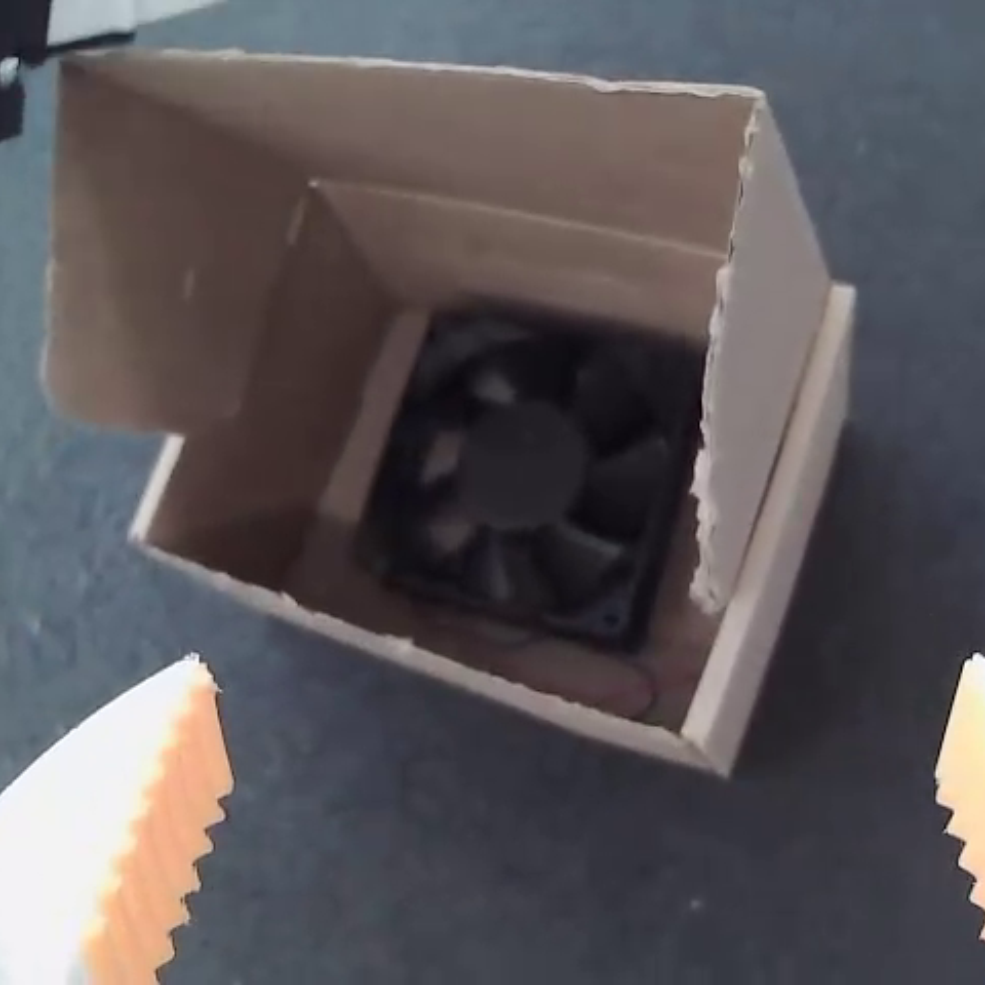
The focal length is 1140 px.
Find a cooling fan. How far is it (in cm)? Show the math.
Position in the image: (544, 431)
Opposite edges: (493, 617), (573, 324)
Size in the image = √((573 − 493)² + (617 − 324)²) = 304 px
Actual size ≈ 10.2 cm
Depth = focal length × actual size ÷ size in the image = 1140 × 10.2 ÷ 304 = 38.2 cm
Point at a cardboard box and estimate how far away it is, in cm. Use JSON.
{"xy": [271, 216], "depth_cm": 32.8}
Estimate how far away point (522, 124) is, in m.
0.249
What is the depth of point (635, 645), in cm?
35.4
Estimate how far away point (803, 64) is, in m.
0.415
